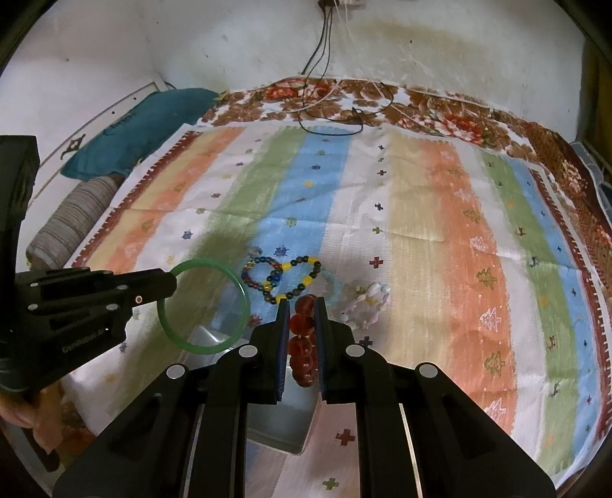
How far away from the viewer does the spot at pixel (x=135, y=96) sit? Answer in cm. 72.9
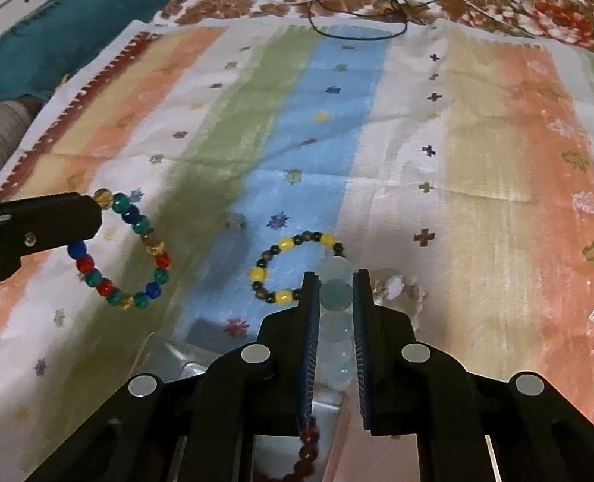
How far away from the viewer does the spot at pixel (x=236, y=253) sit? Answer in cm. 34.8
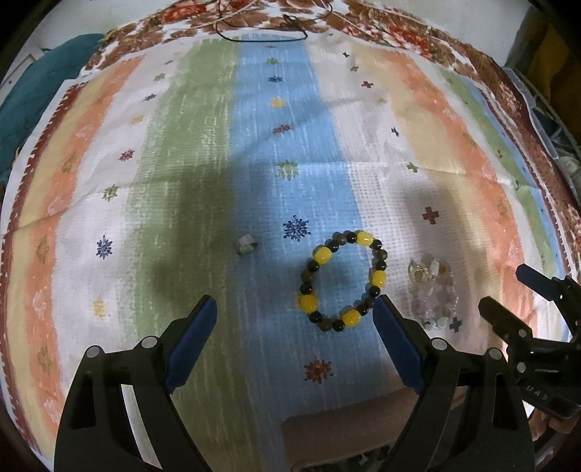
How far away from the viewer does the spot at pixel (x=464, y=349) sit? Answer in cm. 15.9
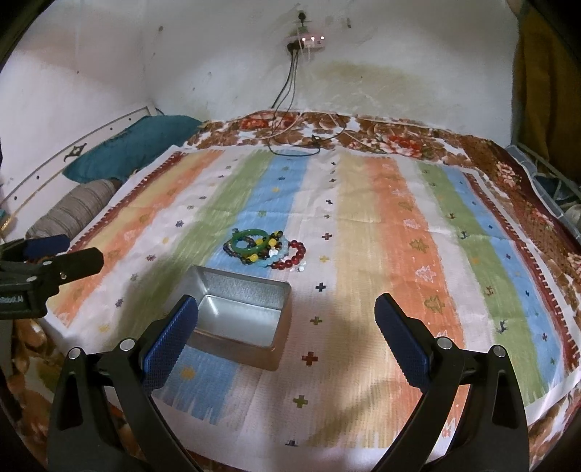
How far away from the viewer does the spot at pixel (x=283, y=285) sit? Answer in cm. 26.5
